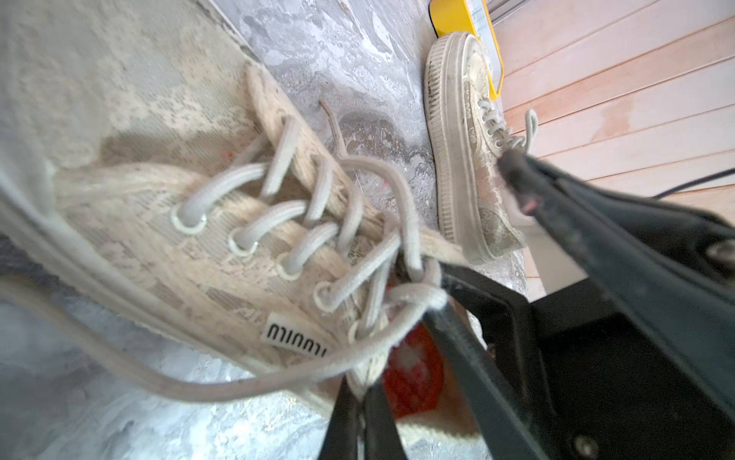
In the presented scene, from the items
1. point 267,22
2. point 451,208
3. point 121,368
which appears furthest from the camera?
point 451,208

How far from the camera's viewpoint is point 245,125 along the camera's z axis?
0.320 ft

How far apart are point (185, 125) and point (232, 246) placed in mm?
46

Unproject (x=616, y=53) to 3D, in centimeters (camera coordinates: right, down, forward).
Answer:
(46.6, -31.0, 46.8)

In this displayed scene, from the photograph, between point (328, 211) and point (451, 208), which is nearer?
point (328, 211)

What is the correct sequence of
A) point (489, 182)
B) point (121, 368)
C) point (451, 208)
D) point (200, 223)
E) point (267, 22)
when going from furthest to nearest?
1. point (451, 208)
2. point (489, 182)
3. point (267, 22)
4. point (121, 368)
5. point (200, 223)

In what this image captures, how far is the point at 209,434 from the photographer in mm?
116

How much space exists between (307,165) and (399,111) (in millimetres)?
191

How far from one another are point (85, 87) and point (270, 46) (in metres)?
0.110

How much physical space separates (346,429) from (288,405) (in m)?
0.096

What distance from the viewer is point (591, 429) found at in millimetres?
90

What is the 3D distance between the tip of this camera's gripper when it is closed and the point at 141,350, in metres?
0.088

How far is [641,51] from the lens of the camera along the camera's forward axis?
449 mm

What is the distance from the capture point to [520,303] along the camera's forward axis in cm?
12.1

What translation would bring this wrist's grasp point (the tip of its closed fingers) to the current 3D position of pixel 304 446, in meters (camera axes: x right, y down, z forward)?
(-0.032, 0.063, 0.053)

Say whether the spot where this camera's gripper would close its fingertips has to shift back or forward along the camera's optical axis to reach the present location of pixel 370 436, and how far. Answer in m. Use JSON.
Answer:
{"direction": "back", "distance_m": 0.030}

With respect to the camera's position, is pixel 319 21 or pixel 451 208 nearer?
pixel 319 21

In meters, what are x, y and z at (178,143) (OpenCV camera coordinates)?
(-0.063, -0.029, 0.088)

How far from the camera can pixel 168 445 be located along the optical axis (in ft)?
0.348

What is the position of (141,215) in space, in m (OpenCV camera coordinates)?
(-0.059, -0.005, 0.070)

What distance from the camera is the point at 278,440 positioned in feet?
0.453

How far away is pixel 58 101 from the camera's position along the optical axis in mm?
71

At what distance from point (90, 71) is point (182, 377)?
0.357ft

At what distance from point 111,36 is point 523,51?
0.708 m

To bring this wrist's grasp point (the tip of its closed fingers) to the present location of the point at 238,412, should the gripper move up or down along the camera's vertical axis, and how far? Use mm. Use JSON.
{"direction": "down", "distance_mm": 31}

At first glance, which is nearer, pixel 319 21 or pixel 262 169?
pixel 262 169

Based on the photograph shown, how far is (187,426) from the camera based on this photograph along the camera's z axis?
0.111 m
